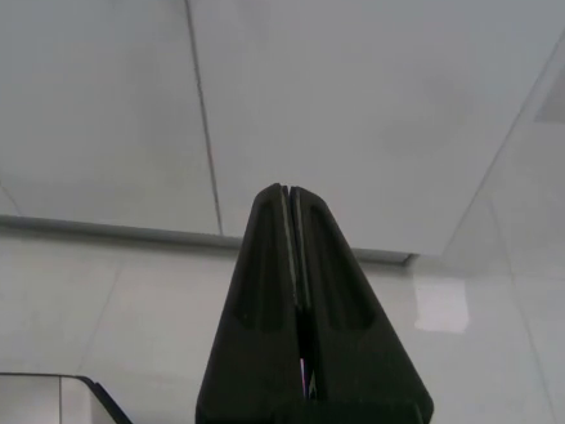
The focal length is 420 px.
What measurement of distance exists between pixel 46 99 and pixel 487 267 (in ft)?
2.766

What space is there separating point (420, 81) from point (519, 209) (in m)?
0.610

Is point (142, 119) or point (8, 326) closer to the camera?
point (142, 119)

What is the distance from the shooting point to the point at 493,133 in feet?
1.794

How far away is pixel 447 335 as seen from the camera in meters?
0.775

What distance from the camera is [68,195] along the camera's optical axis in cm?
71.8

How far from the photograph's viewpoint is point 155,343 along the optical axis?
2.423 ft

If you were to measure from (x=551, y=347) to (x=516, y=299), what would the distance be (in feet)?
0.317

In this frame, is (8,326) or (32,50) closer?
(32,50)

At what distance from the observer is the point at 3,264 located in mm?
825

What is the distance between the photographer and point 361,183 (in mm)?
645

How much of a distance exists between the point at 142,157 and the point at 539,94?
0.533 m

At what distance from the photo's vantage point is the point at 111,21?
463 millimetres

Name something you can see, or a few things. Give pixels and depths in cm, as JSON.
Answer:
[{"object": "cabinet doors", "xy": [388, 97], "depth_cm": 52.3}]

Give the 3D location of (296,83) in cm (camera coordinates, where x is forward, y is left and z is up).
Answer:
(51.5, -1.6, 15.8)

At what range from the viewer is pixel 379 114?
1.784 feet

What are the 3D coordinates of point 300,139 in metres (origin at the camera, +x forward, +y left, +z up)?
(0.584, -0.023, 0.100)
